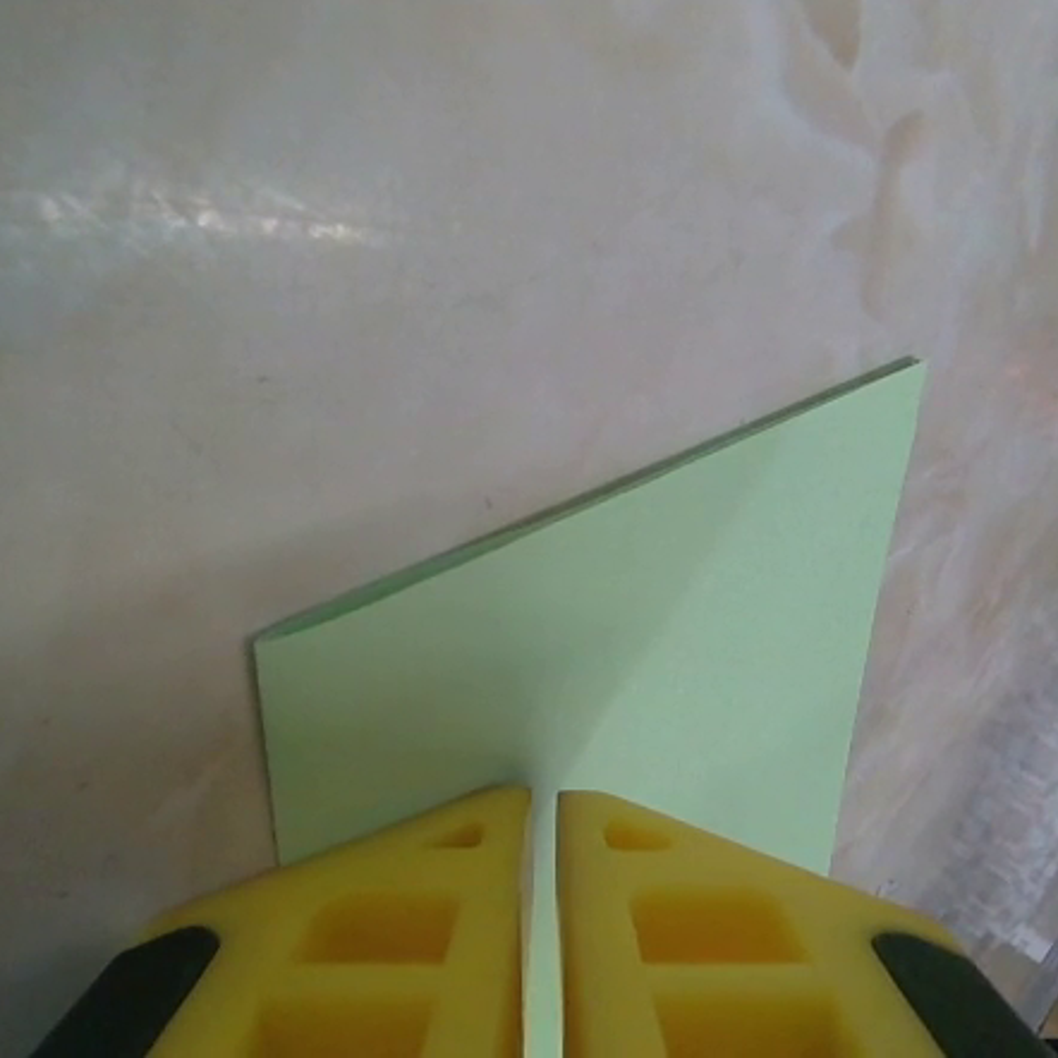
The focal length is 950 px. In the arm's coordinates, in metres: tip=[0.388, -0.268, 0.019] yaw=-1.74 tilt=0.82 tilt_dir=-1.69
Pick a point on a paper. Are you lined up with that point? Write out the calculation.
Paper: pixel (654, 645)
Going straight down, the gripper lands at: (524, 822)
Error right in the picture ~ 0.018 m
Error up in the picture ~ 0.013 m
Picture right, in the arm's axes = (cos(yaw), sin(yaw)) = (cos(-1.74), sin(-1.74)) = (-0.168, -0.986)
Picture up, in the arm's axes = (-sin(yaw), cos(yaw)) = (0.986, -0.168)
Move = error right * picture right + error up * picture up = 0.018 * (-0.168, -0.986) + 0.013 * (0.986, -0.168) = (0.010, -0.020) m
Target = tip + move = (0.388, -0.268) + (0.010, -0.020) = (0.398, -0.288) m
Distance to move = sqrt(0.010**2 + (-0.020)**2) = 0.022 m
Lined up (within 0.02 m)? 0.022 >= 0.02, so no
